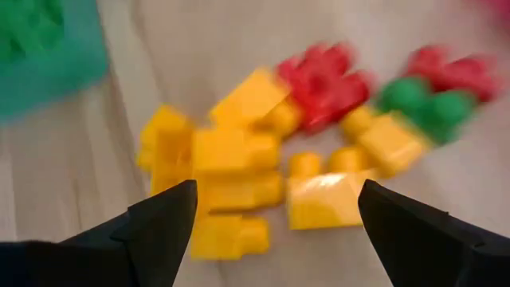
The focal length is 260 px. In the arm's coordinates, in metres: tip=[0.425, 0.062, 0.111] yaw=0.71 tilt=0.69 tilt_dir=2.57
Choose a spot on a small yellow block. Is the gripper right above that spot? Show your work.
Small yellow block: pixel (229, 236)
Going straight down, the gripper lands at: (297, 204)
Offset right in the image ~ -0.051 m
Offset up in the image ~ -0.022 m
Image right, in the arm's axes = (cos(yaw), sin(yaw)) = (cos(0.71), sin(0.71)) = (0.758, 0.652)
Image up, in the arm's axes = (-sin(yaw), cos(yaw)) = (-0.652, 0.758)
Move = offset right * image right + offset up * image up = -0.051 * (0.758, 0.652) + (-0.022) * (-0.652, 0.758) = (-0.024, -0.050) m
New position = tip + move = (0.425, 0.062) + (-0.024, -0.050) = (0.401, 0.012) m
Length of the move = sqrt((-0.024)**2 + (-0.050)**2) = 0.055 m
Lined up (within 0.02 m)? 0.055 >= 0.02, so no
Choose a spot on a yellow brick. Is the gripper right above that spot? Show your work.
Yellow brick: pixel (241, 111)
Going straight down, the gripper lands at: (297, 204)
Offset right in the image ~ -0.044 m
Offset up in the image ~ 0.078 m
Image right, in the arm's axes = (cos(yaw), sin(yaw)) = (cos(0.71), sin(0.71)) = (0.758, 0.652)
Image up, in the arm's axes = (-sin(yaw), cos(yaw)) = (-0.652, 0.758)
Move = offset right * image right + offset up * image up = -0.044 * (0.758, 0.652) + 0.078 * (-0.652, 0.758) = (-0.084, 0.030) m
New position = tip + move = (0.425, 0.062) + (-0.084, 0.030) = (0.341, 0.092) m
Length of the move = sqrt((-0.084)**2 + 0.030**2) = 0.089 m
Lined up (within 0.02 m)? 0.089 >= 0.02, so no
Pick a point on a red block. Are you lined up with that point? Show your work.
Red block: pixel (328, 92)
Going straight down, the gripper lands at: (297, 204)
Offset right in the image ~ 0.029 m
Offset up in the image ~ 0.090 m
Image right, in the arm's axes = (cos(yaw), sin(yaw)) = (cos(0.71), sin(0.71)) = (0.758, 0.652)
Image up, in the arm's axes = (-sin(yaw), cos(yaw)) = (-0.652, 0.758)
Move = offset right * image right + offset up * image up = 0.029 * (0.758, 0.652) + 0.090 * (-0.652, 0.758) = (-0.037, 0.087) m
New position = tip + move = (0.425, 0.062) + (-0.037, 0.087) = (0.388, 0.149) m
Length of the move = sqrt((-0.037)**2 + 0.087**2) = 0.095 m
Lined up (within 0.02 m)? 0.095 >= 0.02, so no
